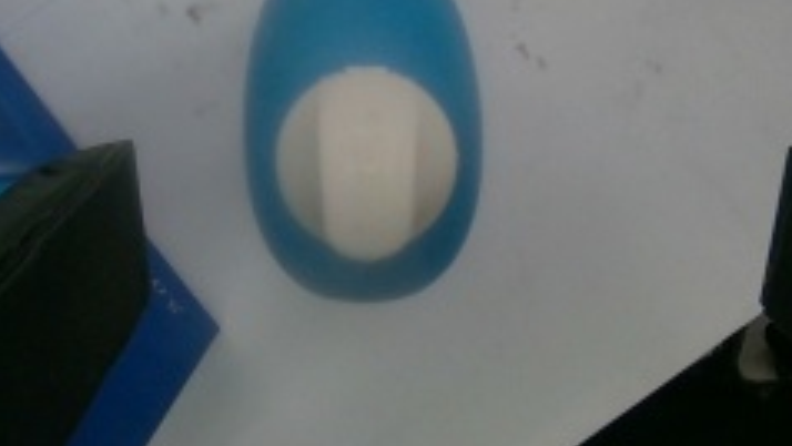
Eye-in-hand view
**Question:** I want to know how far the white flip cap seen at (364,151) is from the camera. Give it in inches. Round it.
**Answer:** 5 in.

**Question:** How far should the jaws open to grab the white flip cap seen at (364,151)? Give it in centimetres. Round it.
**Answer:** 3 cm.

